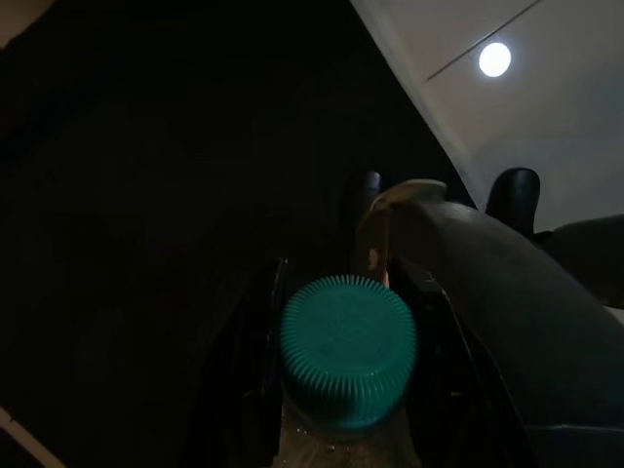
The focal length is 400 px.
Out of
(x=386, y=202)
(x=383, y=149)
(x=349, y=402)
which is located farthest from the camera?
(x=383, y=149)

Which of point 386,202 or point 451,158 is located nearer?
point 386,202

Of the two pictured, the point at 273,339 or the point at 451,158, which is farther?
the point at 451,158

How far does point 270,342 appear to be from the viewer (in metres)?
0.078

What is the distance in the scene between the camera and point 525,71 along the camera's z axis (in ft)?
1.914

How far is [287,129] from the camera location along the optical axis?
59.9 cm

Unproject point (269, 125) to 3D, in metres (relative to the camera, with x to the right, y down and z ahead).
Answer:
(-0.070, -0.160, 0.600)

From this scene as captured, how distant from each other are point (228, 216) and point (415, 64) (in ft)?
1.211

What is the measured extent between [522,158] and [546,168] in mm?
39

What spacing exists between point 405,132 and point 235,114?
0.256 m

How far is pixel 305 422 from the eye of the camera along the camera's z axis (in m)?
0.084

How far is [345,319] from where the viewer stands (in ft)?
0.268

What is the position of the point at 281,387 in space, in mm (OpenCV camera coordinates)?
(-7, 31, 78)

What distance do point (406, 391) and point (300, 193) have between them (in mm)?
543

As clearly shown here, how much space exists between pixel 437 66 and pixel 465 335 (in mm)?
605

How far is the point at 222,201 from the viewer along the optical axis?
2.032ft

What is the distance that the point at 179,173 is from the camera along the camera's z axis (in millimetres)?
617

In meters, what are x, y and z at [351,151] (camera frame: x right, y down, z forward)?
(0.053, -0.120, 0.598)

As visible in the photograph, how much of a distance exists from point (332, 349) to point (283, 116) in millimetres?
558

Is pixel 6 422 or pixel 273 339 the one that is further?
pixel 6 422

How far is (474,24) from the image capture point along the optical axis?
57.6 centimetres

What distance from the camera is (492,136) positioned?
1.988ft

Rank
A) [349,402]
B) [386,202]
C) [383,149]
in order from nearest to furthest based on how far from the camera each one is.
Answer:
[349,402], [386,202], [383,149]
